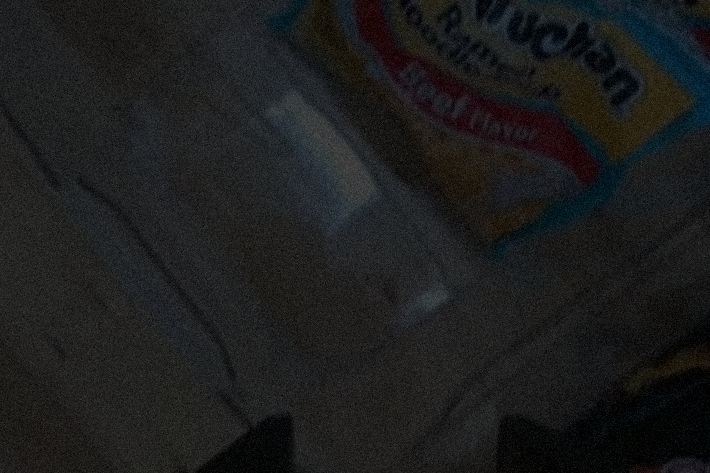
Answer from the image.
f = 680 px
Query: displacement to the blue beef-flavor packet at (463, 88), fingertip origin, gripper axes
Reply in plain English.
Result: 1.2 in to the right, 2.1 in up and 5.6 in forward to get there.
